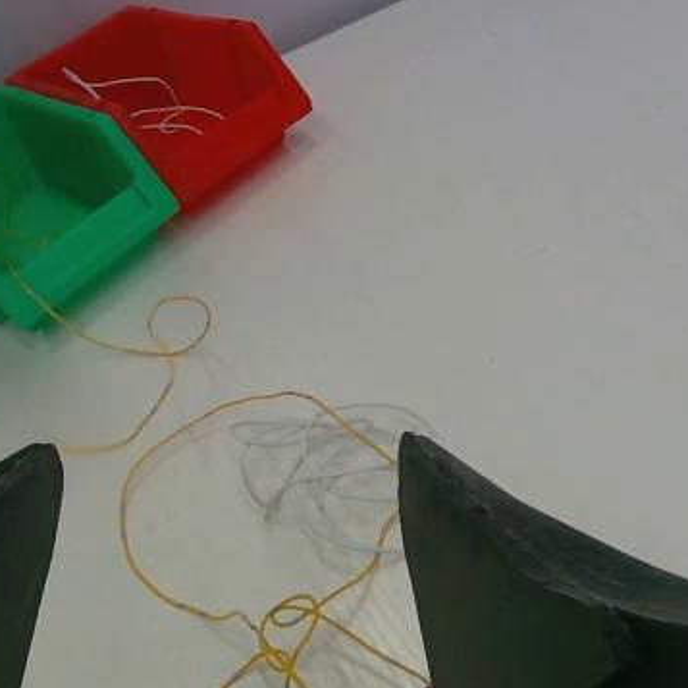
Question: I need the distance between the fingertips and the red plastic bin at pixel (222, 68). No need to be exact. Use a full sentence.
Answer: The straight-line distance between the gripper tips and the red plastic bin is 44 cm.

